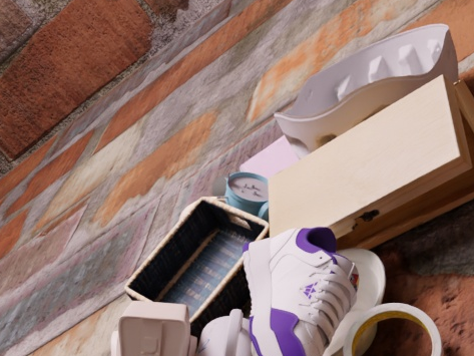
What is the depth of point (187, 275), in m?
1.255
